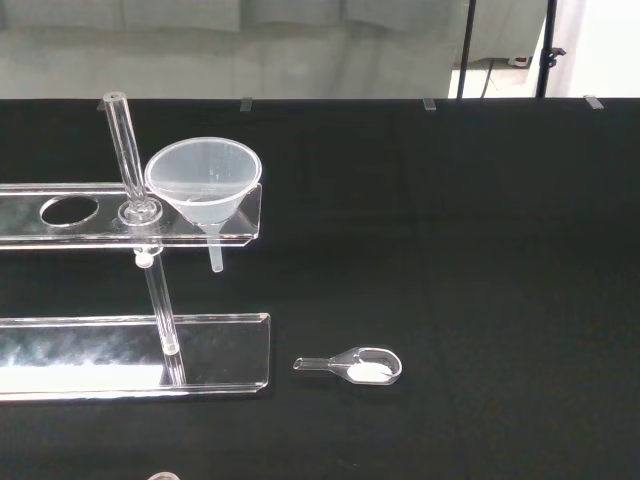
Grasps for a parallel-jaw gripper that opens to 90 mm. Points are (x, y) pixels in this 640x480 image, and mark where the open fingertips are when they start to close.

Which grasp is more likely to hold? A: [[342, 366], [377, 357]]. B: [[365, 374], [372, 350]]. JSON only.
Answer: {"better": "B", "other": "too_narrow"}

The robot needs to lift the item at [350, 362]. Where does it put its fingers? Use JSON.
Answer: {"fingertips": [[376, 344], [401, 392]]}

